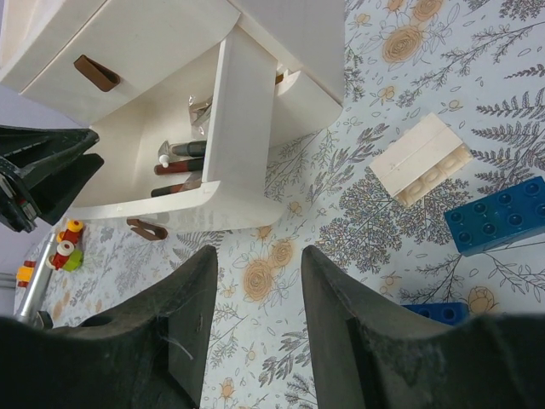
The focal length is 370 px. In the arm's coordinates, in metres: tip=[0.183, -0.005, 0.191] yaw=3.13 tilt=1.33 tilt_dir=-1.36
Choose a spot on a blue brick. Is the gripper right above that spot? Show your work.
Blue brick: pixel (513, 215)
Spot straight below the gripper: (424, 300)
Gap right in the picture ≈ 0.072 m
Gap up in the picture ≈ 0.045 m
Picture right, in the arm's axes = (cos(yaw), sin(yaw)) = (cos(3.13), sin(3.13)) = (-1.000, 0.012)
Picture up, in the arm's axes = (-sin(yaw), cos(yaw)) = (-0.012, -1.000)
Move = gap right × picture right + gap up × picture up = 0.072 × (-1.000, 0.012) + 0.045 × (-0.012, -1.000) = (-0.073, -0.044) m
Target = tip + move = (0.183, -0.005) + (-0.073, -0.044) = (0.110, -0.049) m
Length of the move = √((-0.073)² + (-0.044)²) = 0.085 m
Lined up (within 0.02 m)? 0.085 ≥ 0.02, so no
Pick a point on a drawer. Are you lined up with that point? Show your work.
Drawer: pixel (140, 38)
Spot straight below the gripper: (424, 300)
Gap right in the picture ≈ -0.119 m
Gap up in the picture ≈ 0.193 m
Picture right, in the arm's axes = (cos(yaw), sin(yaw)) = (cos(3.13), sin(3.13)) = (-1.000, 0.012)
Picture up, in the arm's axes = (-sin(yaw), cos(yaw)) = (-0.012, -1.000)
Move = gap right × picture right + gap up × picture up = -0.119 × (-1.000, 0.012) + 0.193 × (-0.012, -1.000) = (0.117, -0.194) m
Target = tip + move = (0.183, -0.005) + (0.117, -0.194) = (0.300, -0.199) m
Length of the move = √(0.117² + (-0.194)²) = 0.227 m
Lined up (within 0.02 m)? 0.227 ≥ 0.02, so no
